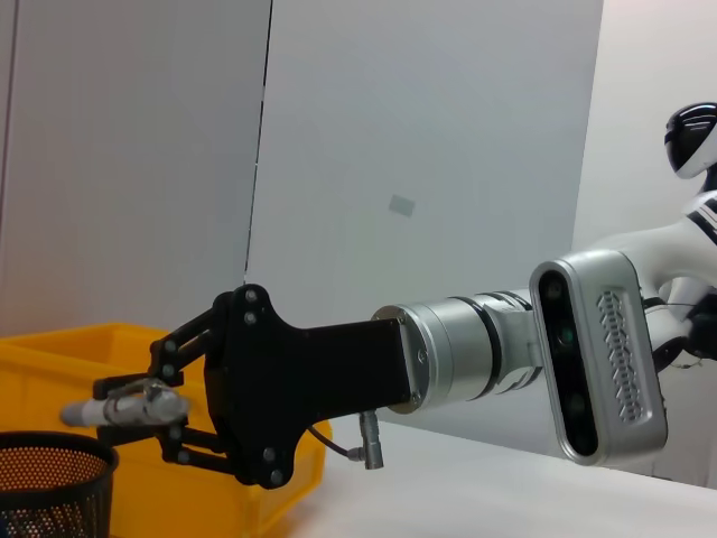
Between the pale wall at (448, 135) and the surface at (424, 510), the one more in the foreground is the surface at (424, 510).
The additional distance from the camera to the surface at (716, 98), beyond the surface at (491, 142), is 141 cm.
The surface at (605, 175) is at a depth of 230 cm.
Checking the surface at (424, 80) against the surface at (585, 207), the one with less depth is the surface at (424, 80).
